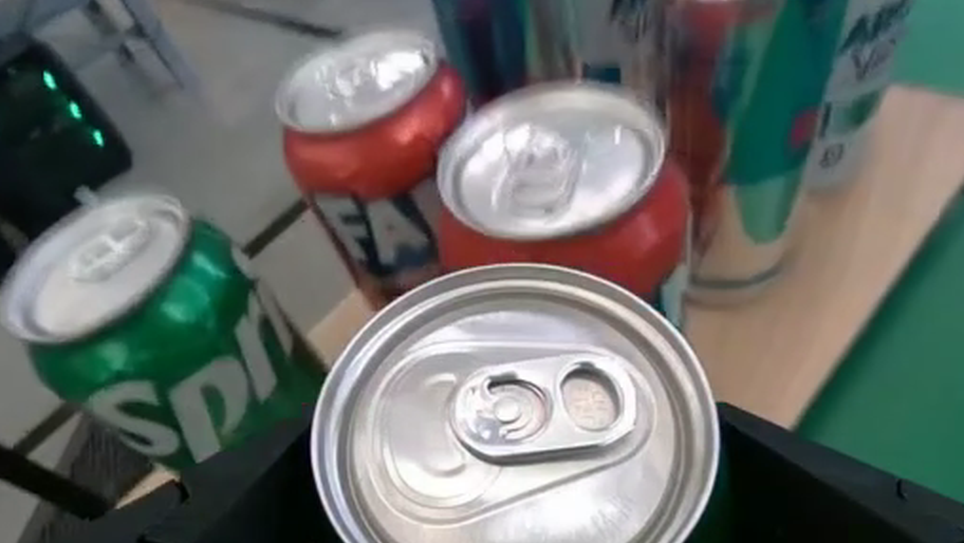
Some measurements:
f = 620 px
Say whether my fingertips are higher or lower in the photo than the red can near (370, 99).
Lower.
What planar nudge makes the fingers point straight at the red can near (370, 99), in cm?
left 3.7 and up 5.6
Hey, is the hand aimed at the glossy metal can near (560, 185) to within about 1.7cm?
No.
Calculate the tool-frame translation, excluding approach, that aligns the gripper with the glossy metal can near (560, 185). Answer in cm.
right 1.3 and up 3.7
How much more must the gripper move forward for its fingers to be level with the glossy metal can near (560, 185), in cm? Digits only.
4.9
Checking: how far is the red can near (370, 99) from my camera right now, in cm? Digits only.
18.4
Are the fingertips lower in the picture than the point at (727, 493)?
No.
